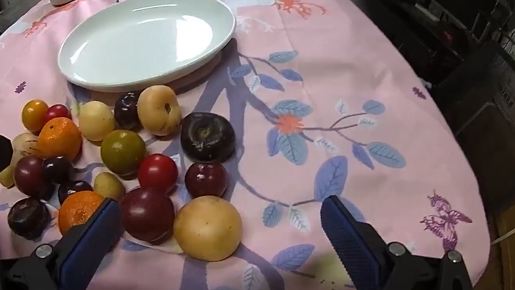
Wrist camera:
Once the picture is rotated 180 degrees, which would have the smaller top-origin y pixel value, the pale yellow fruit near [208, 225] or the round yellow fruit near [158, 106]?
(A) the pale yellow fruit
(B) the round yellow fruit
(A) the pale yellow fruit

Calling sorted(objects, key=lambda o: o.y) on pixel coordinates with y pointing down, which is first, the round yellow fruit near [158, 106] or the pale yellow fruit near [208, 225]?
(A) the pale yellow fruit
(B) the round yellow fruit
(B) the round yellow fruit

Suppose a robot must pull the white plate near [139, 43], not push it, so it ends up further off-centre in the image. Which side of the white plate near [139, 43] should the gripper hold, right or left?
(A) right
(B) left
(B) left

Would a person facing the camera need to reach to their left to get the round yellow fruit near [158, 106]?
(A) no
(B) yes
(A) no

